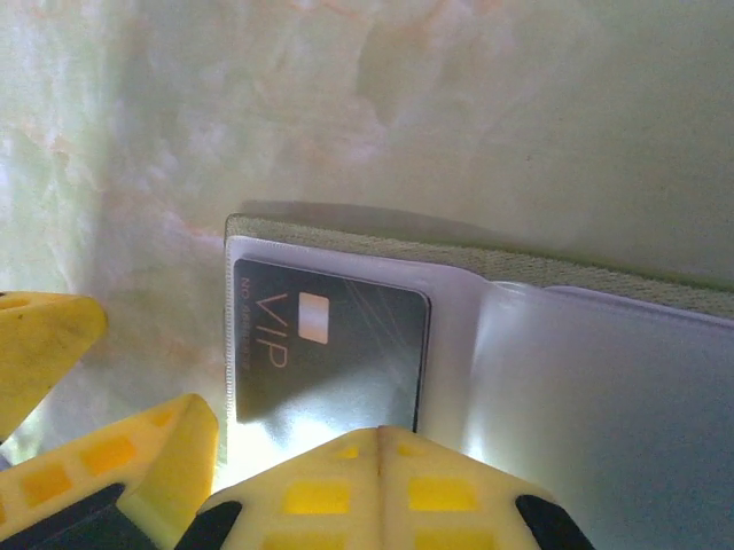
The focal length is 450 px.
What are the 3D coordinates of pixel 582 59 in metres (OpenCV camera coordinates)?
(0.036, -0.037, 0.076)

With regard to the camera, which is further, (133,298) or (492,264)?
(133,298)

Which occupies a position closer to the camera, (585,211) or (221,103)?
(585,211)

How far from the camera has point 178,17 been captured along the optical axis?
0.132 meters

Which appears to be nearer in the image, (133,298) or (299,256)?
(299,256)

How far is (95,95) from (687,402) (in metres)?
0.199

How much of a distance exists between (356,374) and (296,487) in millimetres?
39

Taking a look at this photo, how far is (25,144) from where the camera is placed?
203 millimetres

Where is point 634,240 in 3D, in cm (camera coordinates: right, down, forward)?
(4.5, -0.6, 7.6)

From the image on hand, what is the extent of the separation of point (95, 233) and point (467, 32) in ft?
0.534

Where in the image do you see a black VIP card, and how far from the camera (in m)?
(345, 345), 0.107 m

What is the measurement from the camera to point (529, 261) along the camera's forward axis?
8.5cm

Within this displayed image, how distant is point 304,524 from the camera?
0.194ft

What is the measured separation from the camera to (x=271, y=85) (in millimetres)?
116

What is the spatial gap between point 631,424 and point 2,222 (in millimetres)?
291

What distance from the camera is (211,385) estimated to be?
0.151m

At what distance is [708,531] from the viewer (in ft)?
0.247

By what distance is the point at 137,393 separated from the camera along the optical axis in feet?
0.594
